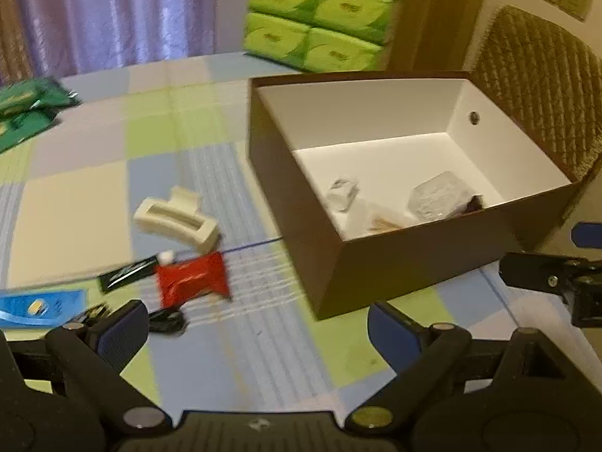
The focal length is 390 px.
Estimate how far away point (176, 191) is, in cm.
40.9
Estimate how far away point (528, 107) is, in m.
0.725
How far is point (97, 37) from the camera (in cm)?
134.2
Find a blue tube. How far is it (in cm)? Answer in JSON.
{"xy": [44, 308], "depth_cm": 33.1}
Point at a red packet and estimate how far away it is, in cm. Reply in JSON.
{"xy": [186, 280], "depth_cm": 35.0}
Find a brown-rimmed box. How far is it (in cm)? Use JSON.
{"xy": [313, 127], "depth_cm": 49.8}
